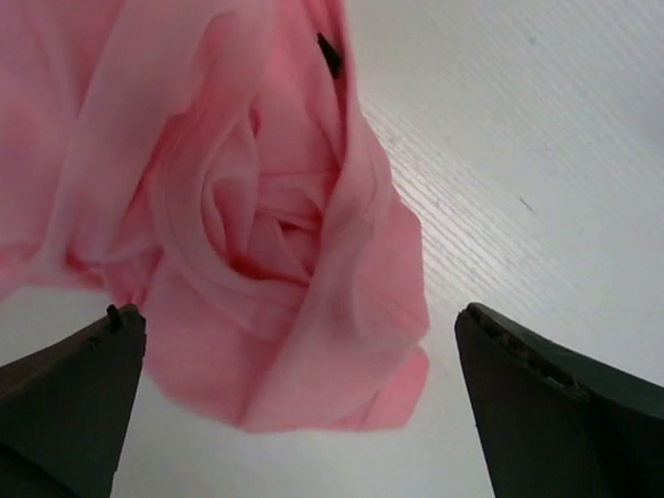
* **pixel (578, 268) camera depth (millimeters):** 275
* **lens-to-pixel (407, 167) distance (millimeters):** 259
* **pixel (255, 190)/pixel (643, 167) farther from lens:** pixel (643, 167)
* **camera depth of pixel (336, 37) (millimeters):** 230
